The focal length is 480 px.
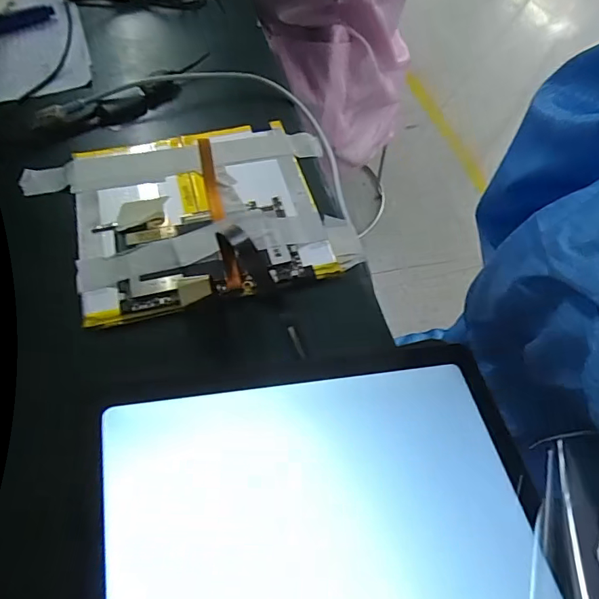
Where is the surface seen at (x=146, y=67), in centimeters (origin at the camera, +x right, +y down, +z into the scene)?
(-11.0, -16.7, 34.3)

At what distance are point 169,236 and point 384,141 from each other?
0.860m

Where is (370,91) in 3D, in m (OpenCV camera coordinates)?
(0.116, -0.340, 0.783)

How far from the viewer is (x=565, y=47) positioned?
2327 mm

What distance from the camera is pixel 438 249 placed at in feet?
3.929

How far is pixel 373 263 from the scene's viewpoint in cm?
117.3

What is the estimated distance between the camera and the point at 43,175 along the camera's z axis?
284mm

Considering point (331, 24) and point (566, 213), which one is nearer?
point (566, 213)

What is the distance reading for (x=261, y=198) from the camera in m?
0.274

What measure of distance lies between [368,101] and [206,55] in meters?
0.522

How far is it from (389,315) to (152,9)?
83.6 cm

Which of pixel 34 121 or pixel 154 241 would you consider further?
pixel 34 121

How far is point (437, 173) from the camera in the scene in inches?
52.31

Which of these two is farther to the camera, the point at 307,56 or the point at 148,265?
the point at 307,56

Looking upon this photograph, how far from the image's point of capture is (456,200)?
1.264m

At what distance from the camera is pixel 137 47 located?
0.361 meters

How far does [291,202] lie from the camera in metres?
0.273

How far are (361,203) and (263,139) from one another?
3.262 feet

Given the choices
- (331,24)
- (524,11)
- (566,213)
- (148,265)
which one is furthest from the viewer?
(524,11)

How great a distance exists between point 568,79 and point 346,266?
0.526ft

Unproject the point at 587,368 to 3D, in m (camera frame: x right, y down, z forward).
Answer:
(0.099, 0.024, 0.165)

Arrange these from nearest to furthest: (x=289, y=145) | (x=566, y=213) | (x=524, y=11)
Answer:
(x=566, y=213) < (x=289, y=145) < (x=524, y=11)
